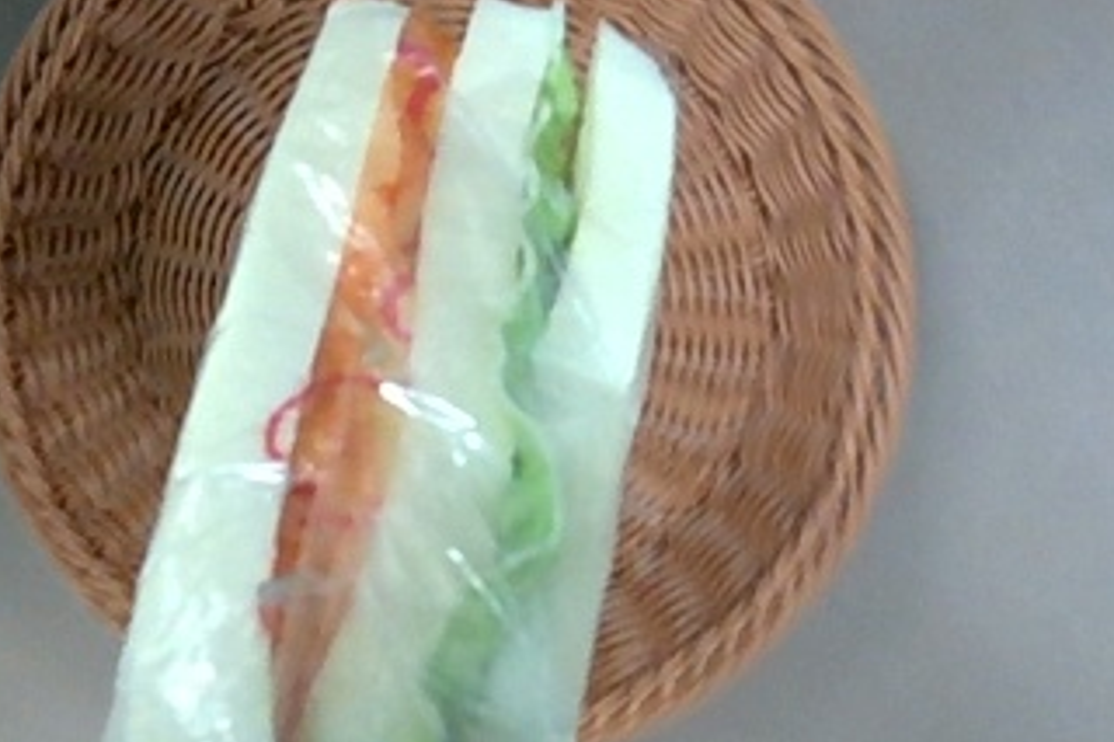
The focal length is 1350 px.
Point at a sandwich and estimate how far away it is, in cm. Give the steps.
Position in the image: (356, 660)
Edge pixels: (154, 531), (594, 635)
Apparent size = sqrt((594 - 154)^2 + (635 - 531)^2) = 452 px
Real size: about 4.5 cm
Distance = focal length * real size / apparent size = 1350 * 4.5 / 452 = 13.4 cm
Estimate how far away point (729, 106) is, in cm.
42.1
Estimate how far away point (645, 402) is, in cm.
43.9
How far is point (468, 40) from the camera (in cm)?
16.7
